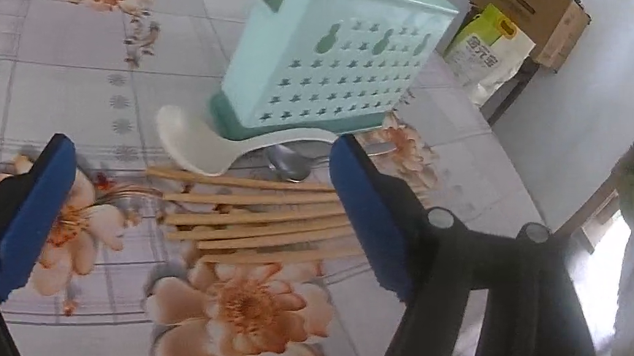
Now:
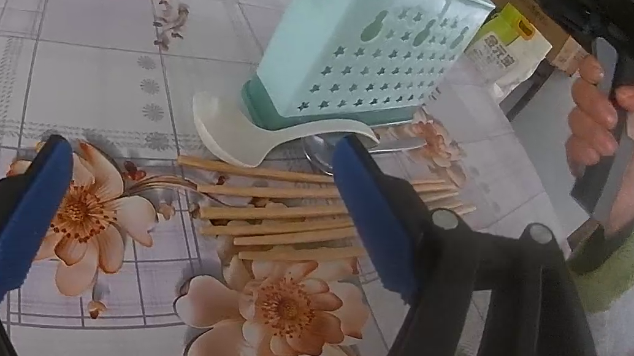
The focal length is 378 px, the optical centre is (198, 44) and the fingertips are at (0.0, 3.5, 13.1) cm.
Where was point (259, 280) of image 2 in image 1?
[223, 281]
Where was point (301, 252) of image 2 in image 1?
[264, 255]
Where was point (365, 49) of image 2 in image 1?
[322, 61]
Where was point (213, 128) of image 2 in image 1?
[178, 141]
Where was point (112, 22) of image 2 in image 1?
[85, 42]
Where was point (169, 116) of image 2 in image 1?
[138, 130]
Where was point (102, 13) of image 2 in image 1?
[76, 33]
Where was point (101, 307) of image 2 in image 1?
[74, 306]
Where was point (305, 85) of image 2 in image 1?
[264, 97]
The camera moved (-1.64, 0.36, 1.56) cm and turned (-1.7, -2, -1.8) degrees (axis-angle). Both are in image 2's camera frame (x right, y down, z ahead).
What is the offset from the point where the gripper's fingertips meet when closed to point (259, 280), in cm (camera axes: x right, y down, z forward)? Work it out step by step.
Match in image 1: (223, 281)
Lens distortion: too large to triangulate
Depth by eye ≈ 17.3 cm
Right of the camera ≈ 3.3 cm
Down from the camera ≈ 12.7 cm
From the fingertips = (right, down, depth) - fingertips = (3.3, 12.7, 17.3) - (0.0, 3.5, 13.1) = (3.3, 9.2, 4.2) cm
Between the fingers? no
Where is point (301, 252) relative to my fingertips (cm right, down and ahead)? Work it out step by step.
Match in image 1: (264, 255)
Lens distortion: too large to triangulate
Depth by eye ≈ 19.3 cm
Right of the camera ≈ 6.1 cm
Down from the camera ≈ 12.3 cm
From the fingertips = (right, down, depth) - fingertips = (6.1, 12.3, 19.3) - (0.0, 3.5, 13.1) = (6.1, 8.8, 6.2) cm
Between the fingers? no
